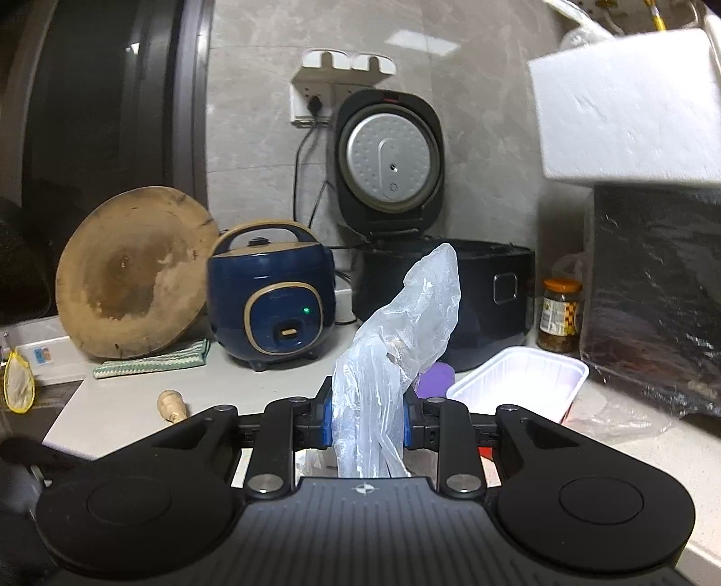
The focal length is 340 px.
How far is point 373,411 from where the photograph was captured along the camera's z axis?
103 mm

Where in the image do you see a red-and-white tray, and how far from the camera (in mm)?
[517,383], 408 mm

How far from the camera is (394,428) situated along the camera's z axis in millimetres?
101

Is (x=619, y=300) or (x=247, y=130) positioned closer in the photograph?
(x=619, y=300)

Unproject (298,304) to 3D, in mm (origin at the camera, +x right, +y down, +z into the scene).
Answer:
(-94, -4, 465)

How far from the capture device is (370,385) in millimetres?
108

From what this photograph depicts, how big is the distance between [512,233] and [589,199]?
0.272 metres

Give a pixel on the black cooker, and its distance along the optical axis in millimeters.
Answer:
(477, 288), 420 millimeters

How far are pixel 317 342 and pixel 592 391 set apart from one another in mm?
408

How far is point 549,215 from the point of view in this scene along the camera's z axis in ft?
1.831

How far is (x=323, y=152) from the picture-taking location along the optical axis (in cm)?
67.0

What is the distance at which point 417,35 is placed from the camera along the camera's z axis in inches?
27.01

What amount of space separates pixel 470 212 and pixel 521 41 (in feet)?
1.381

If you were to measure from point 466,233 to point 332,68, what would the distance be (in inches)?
18.62

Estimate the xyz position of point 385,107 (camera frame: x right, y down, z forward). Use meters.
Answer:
(0.039, -0.404, 0.594)

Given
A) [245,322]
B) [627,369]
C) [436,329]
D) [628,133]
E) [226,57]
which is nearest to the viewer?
[436,329]

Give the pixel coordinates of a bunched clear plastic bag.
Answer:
[400,342]

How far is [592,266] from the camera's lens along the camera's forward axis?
0.355 metres

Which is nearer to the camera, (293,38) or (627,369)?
(627,369)

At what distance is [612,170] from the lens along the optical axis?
268mm
